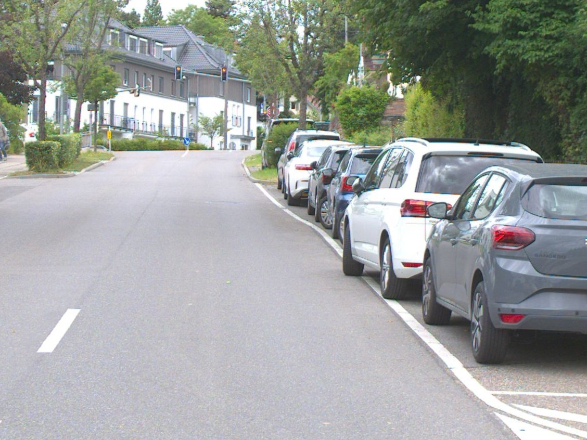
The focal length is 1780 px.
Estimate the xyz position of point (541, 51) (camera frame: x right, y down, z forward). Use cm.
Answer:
(380, -256, 2741)

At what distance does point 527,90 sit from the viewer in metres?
34.5

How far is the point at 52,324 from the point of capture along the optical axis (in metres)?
15.1

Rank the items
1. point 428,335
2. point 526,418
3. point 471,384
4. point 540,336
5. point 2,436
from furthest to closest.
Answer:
point 428,335
point 540,336
point 471,384
point 526,418
point 2,436

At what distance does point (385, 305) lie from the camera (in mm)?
17781

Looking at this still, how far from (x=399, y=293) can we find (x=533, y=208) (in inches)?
194

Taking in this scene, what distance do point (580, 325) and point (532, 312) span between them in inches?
13.8

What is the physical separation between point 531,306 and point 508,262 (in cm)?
37

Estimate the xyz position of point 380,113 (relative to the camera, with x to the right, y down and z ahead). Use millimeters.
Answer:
(3576, -4390, 73642)

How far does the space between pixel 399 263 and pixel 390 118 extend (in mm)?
55774

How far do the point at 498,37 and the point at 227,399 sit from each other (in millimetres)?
21345

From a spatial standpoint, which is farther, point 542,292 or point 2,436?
point 542,292

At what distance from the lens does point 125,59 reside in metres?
69.4

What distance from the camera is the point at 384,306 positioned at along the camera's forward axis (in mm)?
17536

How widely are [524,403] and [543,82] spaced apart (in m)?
19.9

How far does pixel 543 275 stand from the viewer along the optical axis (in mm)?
12979

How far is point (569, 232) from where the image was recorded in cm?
1287

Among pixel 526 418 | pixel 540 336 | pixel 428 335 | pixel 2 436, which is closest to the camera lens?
pixel 2 436

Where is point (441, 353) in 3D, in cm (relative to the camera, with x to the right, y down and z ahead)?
(116, 105, 1410)

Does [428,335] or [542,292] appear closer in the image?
[542,292]

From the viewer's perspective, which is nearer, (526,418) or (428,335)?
(526,418)

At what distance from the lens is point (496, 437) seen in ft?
34.1

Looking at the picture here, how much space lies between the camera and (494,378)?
12.9 meters
